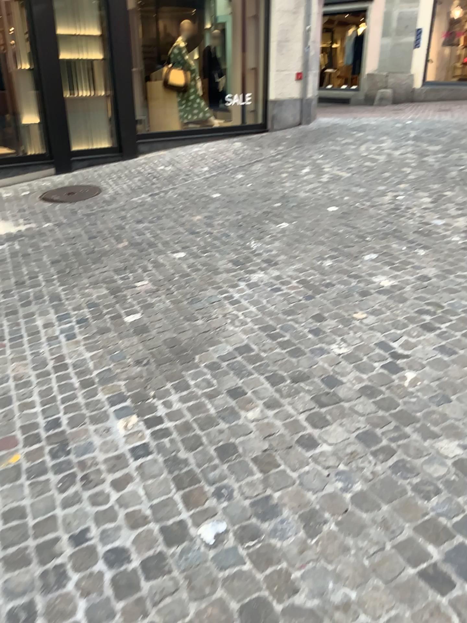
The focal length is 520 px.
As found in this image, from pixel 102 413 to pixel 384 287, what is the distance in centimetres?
188

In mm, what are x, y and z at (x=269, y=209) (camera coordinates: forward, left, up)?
(4980, -361, 918)

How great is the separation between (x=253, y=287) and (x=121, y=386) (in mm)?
1249

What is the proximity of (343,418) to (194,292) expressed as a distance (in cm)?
161

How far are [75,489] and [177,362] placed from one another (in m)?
0.91

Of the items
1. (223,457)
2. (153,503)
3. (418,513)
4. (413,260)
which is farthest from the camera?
(413,260)

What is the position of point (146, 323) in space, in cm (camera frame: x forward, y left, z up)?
(315, 53, -12)

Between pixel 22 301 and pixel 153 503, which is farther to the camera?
pixel 22 301

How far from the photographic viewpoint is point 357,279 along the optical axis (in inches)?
133

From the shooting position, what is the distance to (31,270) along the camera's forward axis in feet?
13.7

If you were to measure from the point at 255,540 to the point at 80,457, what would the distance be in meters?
0.83

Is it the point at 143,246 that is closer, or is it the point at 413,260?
the point at 413,260

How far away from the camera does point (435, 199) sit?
4750 millimetres

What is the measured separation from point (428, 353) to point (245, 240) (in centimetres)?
211

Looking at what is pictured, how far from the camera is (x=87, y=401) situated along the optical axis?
2.48m

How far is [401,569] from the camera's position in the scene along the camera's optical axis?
1540 millimetres

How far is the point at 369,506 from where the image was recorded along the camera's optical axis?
1756mm

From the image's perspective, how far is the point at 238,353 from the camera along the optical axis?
274 centimetres

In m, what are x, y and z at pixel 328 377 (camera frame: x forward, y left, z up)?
(2.45, -0.45, -0.34)

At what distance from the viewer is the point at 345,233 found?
13.8 ft

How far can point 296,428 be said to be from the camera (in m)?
2.15

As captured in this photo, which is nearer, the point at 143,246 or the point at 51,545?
the point at 51,545

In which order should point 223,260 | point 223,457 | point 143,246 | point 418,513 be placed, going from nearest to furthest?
point 418,513 < point 223,457 < point 223,260 < point 143,246
